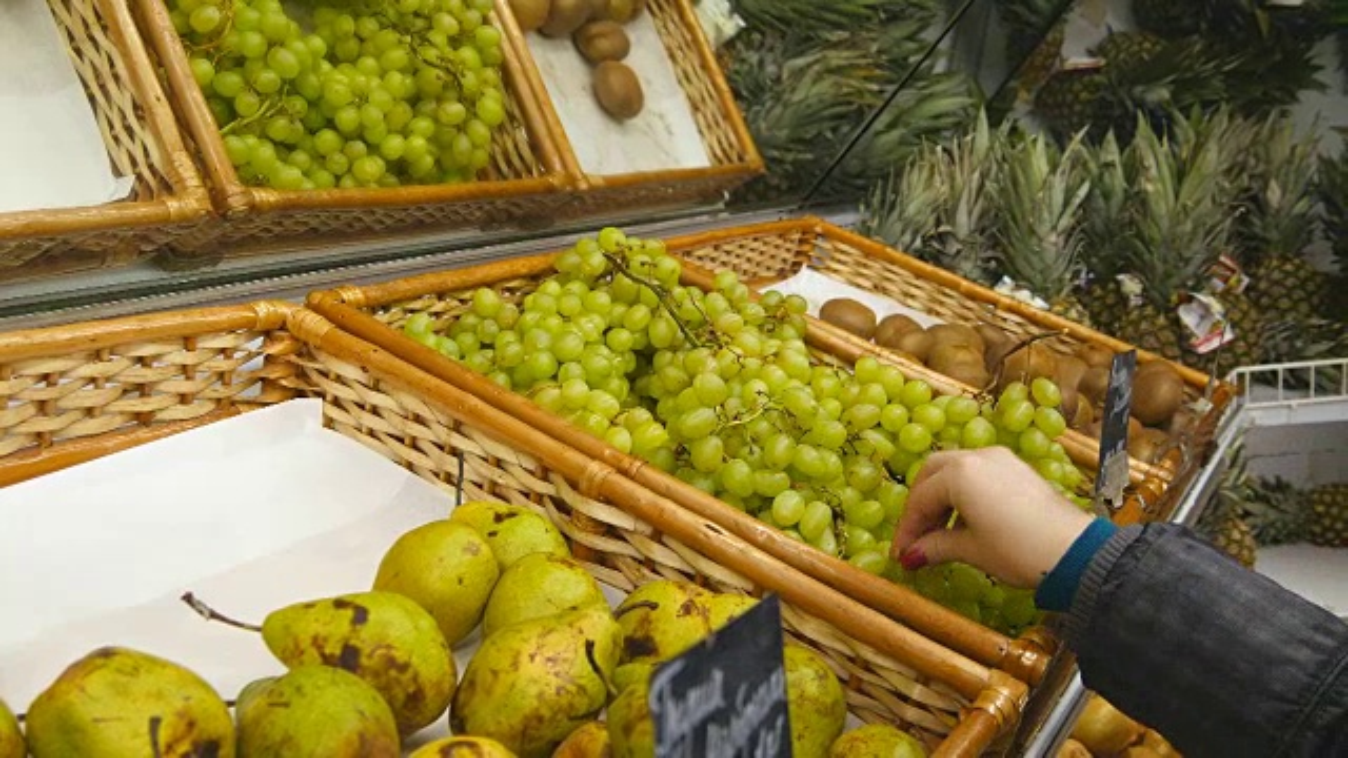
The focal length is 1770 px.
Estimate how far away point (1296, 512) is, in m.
1.97
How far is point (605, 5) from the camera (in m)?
1.66
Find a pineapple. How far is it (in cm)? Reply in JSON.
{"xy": [1174, 224], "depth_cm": 202.9}
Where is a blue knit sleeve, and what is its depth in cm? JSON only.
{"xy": [1073, 567], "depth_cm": 92.6}
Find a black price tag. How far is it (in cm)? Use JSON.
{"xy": [1115, 434], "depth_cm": 107.1}
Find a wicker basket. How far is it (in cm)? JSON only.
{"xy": [752, 531], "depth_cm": 97.8}
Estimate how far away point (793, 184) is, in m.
1.90
